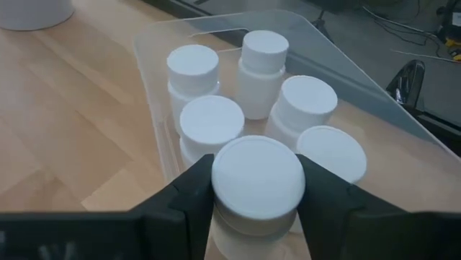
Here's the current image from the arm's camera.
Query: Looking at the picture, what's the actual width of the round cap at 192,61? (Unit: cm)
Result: 3.3 centimeters
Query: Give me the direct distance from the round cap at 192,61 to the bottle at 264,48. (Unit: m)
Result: 0.055 meters
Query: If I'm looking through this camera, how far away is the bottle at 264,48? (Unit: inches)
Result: 6.8 inches
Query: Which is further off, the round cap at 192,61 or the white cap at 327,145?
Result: The round cap
